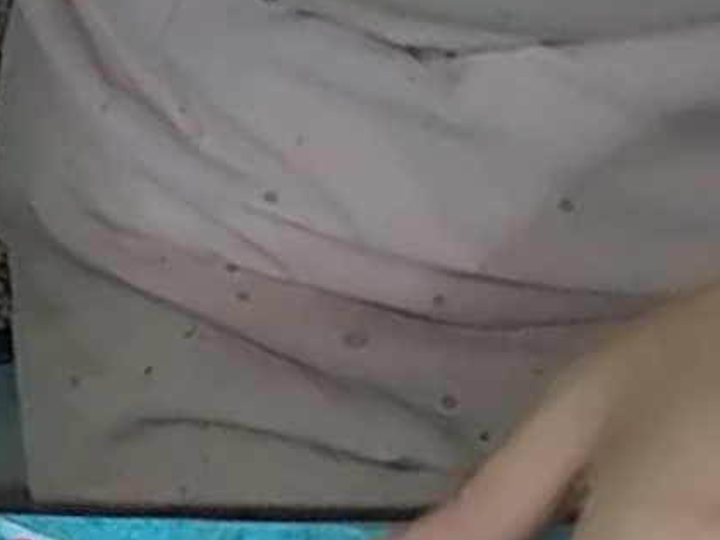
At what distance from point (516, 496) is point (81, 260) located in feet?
0.779

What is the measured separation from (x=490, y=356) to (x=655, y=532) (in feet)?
0.717

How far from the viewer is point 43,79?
0.466m

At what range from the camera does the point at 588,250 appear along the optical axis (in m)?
0.398

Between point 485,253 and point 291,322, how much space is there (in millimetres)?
72

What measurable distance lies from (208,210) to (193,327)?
0.042 m

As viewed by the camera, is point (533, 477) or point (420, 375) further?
point (420, 375)

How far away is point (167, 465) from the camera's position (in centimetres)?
43.3

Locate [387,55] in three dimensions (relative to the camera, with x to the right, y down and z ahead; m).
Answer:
(0.008, -0.064, 0.385)

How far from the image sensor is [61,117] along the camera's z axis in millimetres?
451

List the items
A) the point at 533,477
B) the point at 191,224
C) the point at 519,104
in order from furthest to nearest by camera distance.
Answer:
the point at 191,224 > the point at 519,104 > the point at 533,477

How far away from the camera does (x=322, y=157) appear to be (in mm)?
397

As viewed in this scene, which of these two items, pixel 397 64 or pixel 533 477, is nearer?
pixel 533 477

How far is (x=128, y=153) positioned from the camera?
42.6 cm

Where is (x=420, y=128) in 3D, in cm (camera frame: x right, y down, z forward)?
(1.8, -4.3, 38.8)

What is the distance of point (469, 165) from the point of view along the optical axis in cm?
39.0

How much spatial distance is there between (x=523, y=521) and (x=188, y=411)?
0.209 metres

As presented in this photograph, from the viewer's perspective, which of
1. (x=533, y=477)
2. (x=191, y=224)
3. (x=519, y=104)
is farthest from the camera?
(x=191, y=224)

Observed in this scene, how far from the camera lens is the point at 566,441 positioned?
0.243 meters

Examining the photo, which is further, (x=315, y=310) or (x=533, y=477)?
(x=315, y=310)

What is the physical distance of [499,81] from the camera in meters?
0.374

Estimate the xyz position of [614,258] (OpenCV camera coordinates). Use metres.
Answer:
(0.078, -0.003, 0.399)

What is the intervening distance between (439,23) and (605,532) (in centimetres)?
19.0
